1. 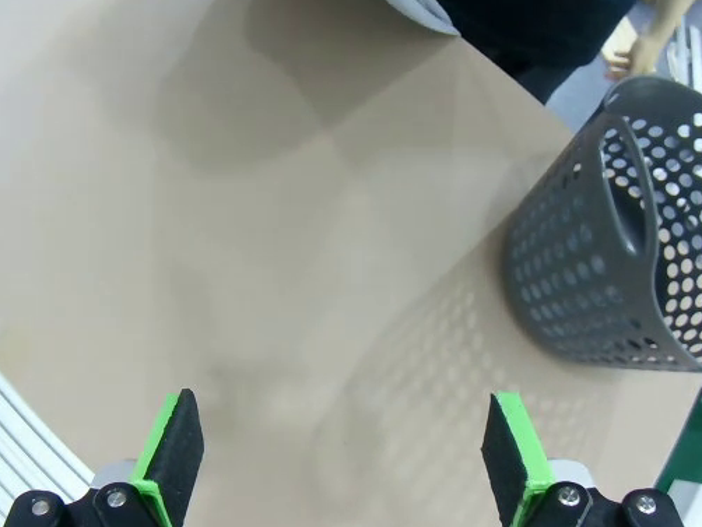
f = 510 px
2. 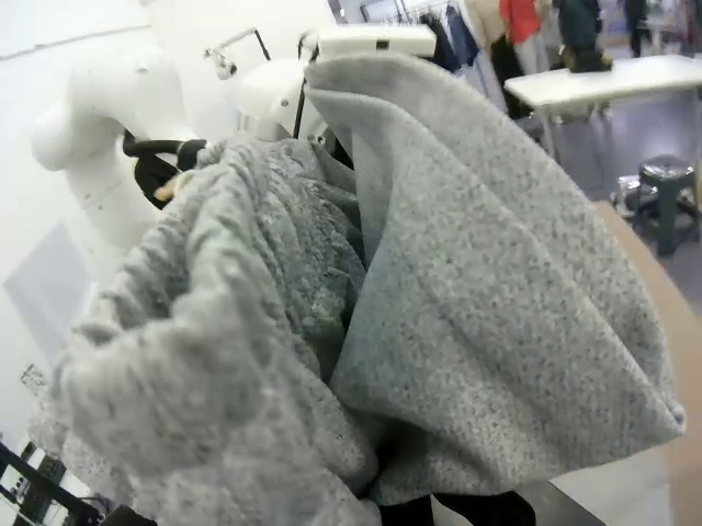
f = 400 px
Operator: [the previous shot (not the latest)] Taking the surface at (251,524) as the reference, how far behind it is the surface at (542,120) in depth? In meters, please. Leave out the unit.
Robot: 0.156
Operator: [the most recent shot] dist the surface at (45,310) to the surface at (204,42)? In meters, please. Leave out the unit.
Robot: 2.845
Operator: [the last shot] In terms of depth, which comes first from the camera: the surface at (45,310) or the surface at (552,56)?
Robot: surface at (45,310)
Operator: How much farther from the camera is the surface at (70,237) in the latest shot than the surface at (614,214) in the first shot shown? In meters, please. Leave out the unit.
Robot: 0.726
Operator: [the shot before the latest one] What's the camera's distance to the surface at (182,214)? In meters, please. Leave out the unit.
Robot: 0.444
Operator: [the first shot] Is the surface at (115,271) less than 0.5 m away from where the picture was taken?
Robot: Yes
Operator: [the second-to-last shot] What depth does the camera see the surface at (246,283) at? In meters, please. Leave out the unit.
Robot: 0.442
